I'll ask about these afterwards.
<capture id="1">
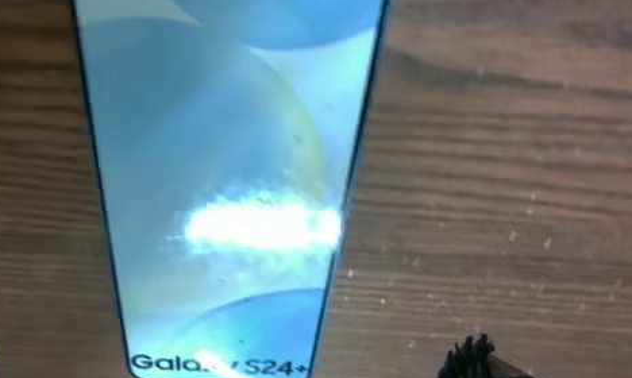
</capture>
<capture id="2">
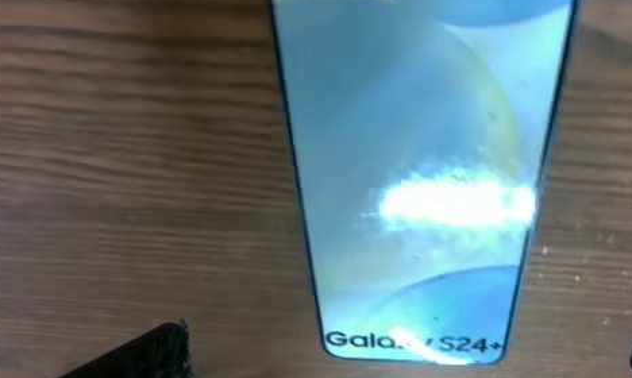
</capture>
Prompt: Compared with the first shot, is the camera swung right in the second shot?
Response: no

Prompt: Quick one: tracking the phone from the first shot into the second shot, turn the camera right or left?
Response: right

